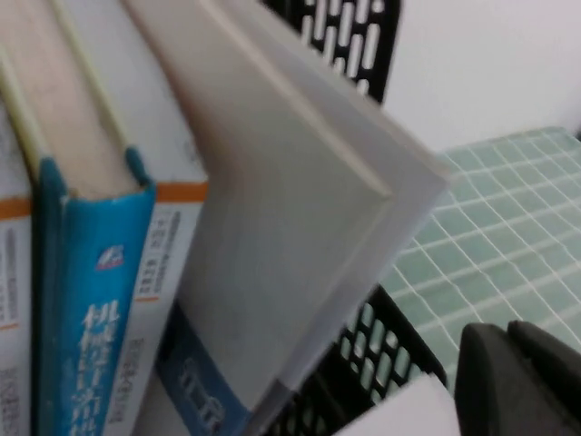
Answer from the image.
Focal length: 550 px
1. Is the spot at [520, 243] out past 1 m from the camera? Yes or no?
No.
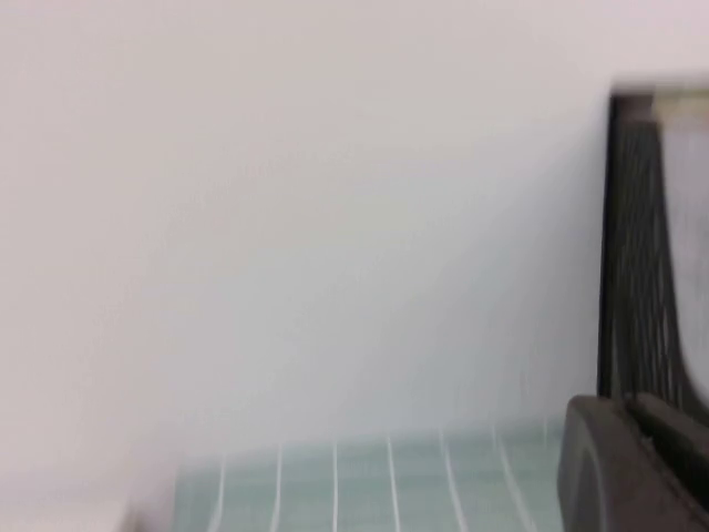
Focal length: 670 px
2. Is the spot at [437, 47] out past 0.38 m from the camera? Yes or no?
Yes.
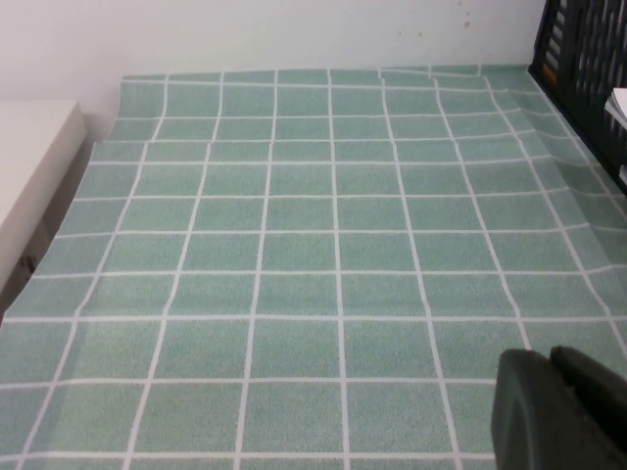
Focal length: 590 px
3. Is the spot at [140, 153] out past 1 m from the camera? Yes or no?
No.
